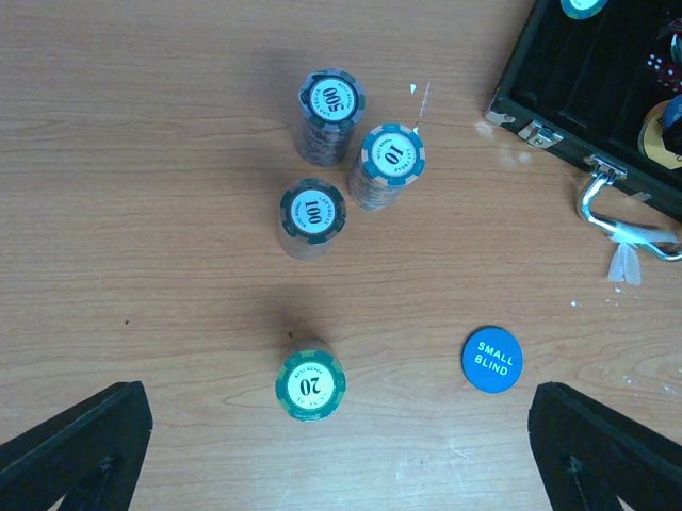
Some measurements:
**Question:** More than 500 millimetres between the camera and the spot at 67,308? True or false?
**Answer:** False

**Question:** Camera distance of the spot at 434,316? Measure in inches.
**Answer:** 12.4 inches

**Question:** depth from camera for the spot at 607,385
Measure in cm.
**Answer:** 32.7 centimetres

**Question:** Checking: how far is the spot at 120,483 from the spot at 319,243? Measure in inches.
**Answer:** 6.7 inches

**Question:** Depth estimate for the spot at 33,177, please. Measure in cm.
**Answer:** 29.2 centimetres

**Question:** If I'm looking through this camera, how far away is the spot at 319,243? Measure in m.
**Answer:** 0.243 metres

